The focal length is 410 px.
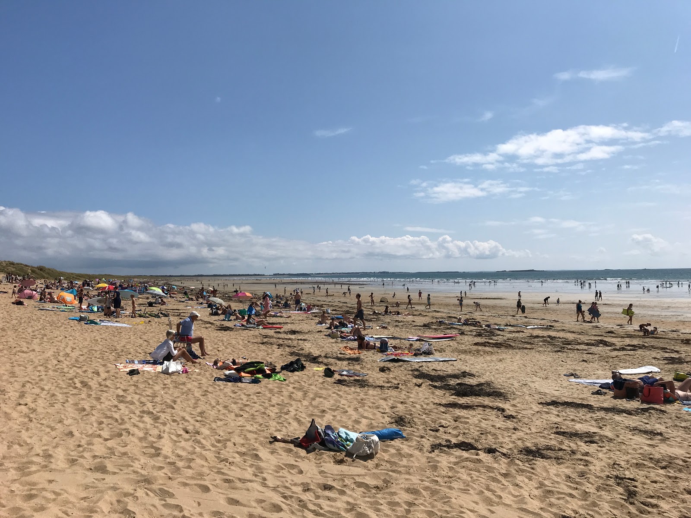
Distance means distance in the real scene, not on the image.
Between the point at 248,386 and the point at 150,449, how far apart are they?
3.77m

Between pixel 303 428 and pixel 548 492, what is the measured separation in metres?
3.76

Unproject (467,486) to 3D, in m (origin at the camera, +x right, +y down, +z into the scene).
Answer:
(1.57, 2.91, 5.22)

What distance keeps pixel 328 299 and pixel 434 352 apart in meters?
32.5

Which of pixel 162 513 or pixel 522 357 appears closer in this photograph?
pixel 162 513

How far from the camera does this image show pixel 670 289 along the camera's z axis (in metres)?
62.0

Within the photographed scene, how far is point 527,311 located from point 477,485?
109 feet

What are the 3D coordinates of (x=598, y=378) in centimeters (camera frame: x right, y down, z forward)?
(724, 342, 1166)

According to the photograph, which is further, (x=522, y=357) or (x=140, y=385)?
(x=522, y=357)

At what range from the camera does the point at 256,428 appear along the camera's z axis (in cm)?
686

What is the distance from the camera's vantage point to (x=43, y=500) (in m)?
4.19

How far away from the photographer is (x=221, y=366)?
436 inches

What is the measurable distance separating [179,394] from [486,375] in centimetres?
818

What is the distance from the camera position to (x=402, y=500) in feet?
15.8

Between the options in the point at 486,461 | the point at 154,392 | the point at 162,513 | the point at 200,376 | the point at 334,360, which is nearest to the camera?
the point at 162,513

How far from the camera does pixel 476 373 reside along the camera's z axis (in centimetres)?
1196

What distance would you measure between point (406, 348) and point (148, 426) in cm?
1066

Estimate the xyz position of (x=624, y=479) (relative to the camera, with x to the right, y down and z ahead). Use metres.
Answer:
(3.76, 2.98, 5.51)

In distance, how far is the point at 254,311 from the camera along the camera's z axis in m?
23.2

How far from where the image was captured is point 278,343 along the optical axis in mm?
16078

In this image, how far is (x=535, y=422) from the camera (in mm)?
7742

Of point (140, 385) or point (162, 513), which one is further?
point (140, 385)

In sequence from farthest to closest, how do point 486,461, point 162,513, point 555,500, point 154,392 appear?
point 154,392 > point 486,461 > point 555,500 > point 162,513
